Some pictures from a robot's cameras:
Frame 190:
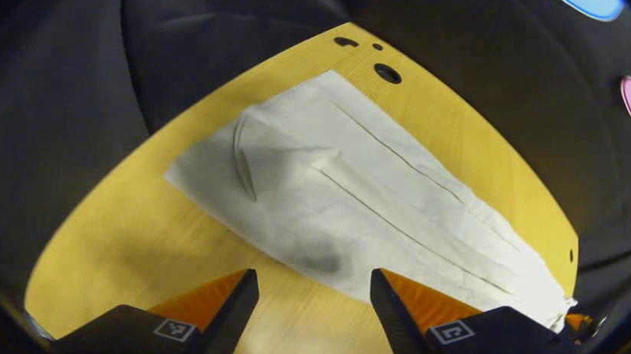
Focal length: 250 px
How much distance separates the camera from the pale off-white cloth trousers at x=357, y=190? ~228 millimeters
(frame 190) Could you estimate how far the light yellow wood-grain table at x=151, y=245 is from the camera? ~156 millimeters
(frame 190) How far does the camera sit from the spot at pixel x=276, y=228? ~192 millimeters
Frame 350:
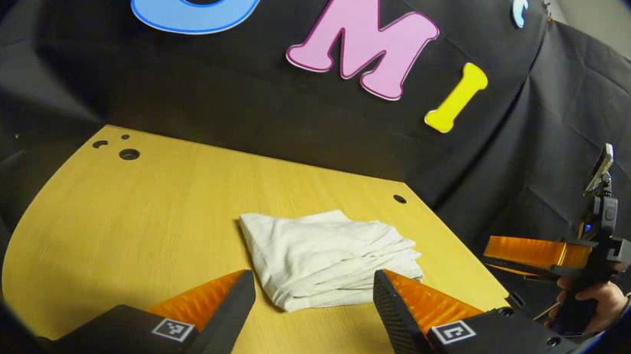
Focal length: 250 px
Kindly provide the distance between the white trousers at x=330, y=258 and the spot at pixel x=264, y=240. ~113 millimeters
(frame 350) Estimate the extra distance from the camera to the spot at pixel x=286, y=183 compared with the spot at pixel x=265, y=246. ~257 millimeters
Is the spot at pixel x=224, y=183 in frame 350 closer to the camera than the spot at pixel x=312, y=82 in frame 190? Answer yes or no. no
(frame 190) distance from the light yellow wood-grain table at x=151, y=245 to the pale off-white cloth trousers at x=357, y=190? ~191 millimeters
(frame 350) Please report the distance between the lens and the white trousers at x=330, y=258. ~381 millimeters
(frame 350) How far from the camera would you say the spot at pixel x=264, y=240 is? ~378 millimeters
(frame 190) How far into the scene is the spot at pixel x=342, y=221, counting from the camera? ~207 millimeters
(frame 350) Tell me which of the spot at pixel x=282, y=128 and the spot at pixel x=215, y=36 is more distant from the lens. the spot at pixel x=282, y=128
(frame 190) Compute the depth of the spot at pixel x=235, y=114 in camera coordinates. ~238 millimeters
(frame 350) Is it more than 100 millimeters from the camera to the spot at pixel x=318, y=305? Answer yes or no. yes
